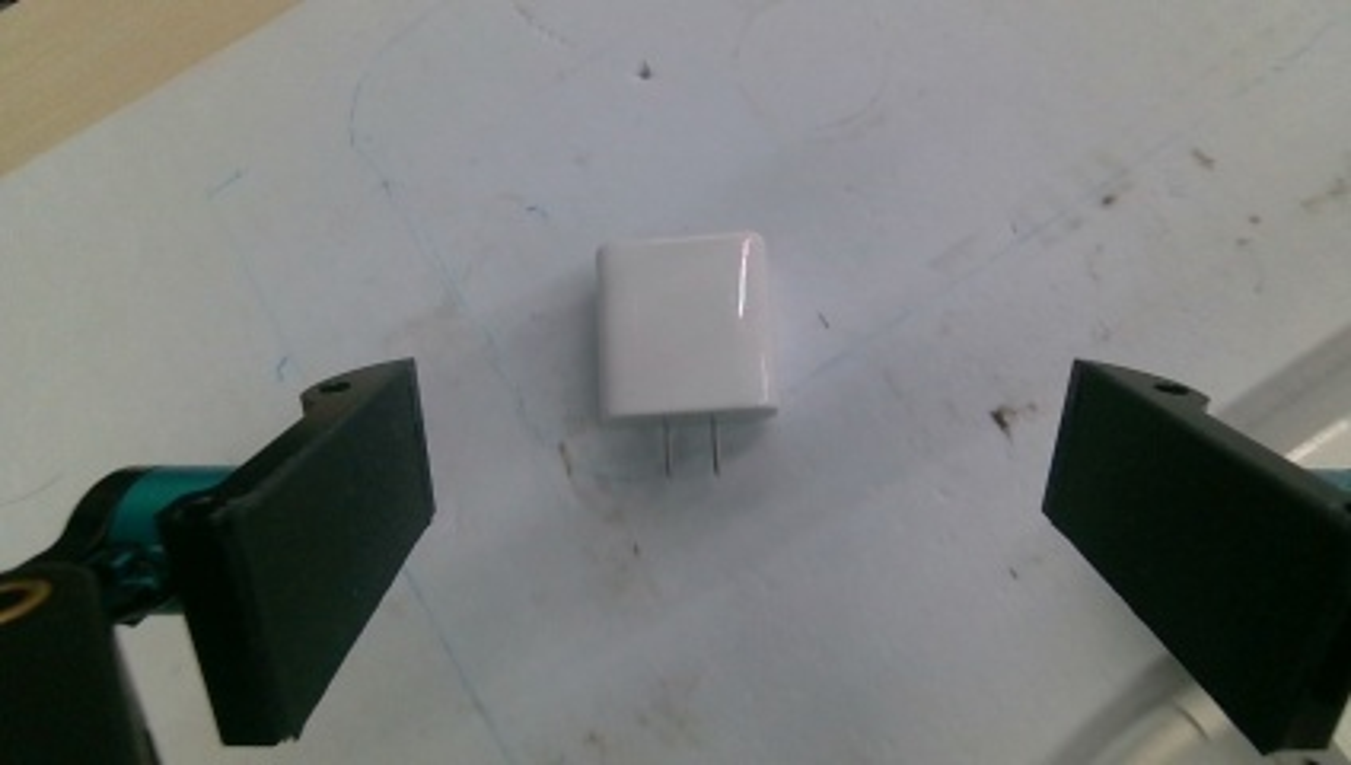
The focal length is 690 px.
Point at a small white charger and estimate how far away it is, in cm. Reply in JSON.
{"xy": [689, 326], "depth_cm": 18.1}
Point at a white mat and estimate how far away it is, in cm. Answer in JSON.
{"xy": [957, 176], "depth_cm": 21.6}
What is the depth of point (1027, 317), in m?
0.205
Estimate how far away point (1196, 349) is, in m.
0.201
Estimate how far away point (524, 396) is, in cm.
20.9
